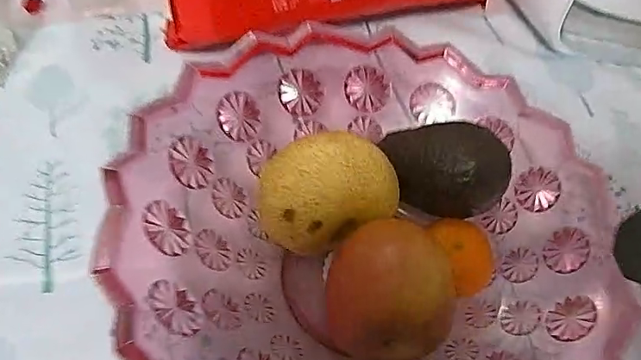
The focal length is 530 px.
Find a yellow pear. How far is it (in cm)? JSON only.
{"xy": [325, 192], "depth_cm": 25.0}
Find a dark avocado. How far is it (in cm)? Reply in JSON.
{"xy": [449, 169], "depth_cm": 27.0}
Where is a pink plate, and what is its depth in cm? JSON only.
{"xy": [185, 143], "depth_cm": 27.5}
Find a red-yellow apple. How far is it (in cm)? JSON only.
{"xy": [388, 288], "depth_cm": 22.4}
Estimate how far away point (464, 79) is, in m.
0.305
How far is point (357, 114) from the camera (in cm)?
32.2
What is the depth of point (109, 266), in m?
0.213
